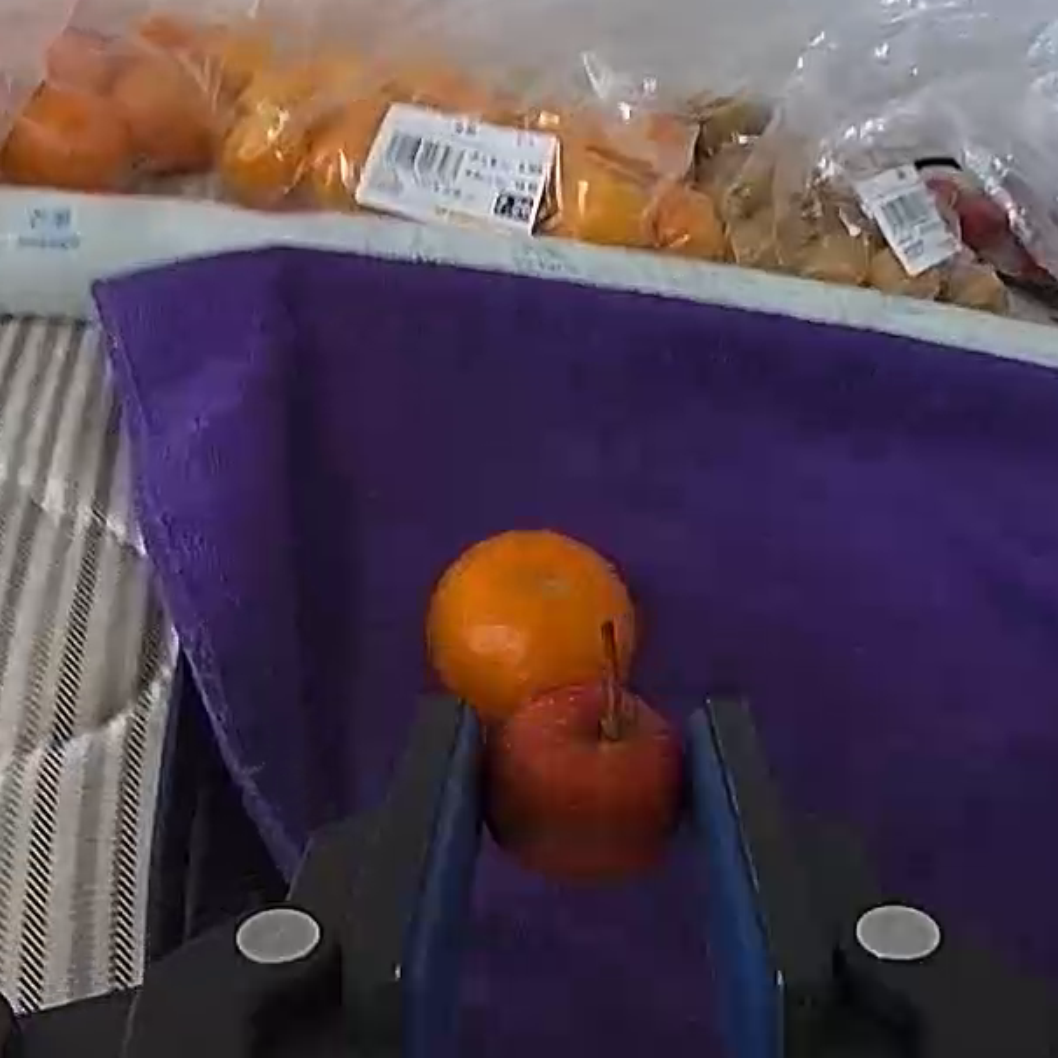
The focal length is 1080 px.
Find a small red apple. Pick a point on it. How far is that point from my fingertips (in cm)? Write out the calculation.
Where the fingertips would meet: at (580, 738), depth ≈ 13.1 cm
Small red apple: at (583, 786), depth ≈ 10.9 cm
Ahead = object depth − fingertip depth = 10.9 − 13.1 = -2.2 cm
Right of the fingertips ≈ 0.0 cm
Down from the fingertips ≈ -0.1 cm
Straight-line distance = √(ahead² + right² + down²) = √((-2.2)² + 0.0² + (-0.1)²) = 2.2 cm
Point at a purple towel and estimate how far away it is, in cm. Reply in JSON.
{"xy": [981, 588], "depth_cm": 26.9}
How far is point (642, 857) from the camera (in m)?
0.111
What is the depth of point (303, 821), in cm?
16.2
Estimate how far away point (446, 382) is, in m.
0.259
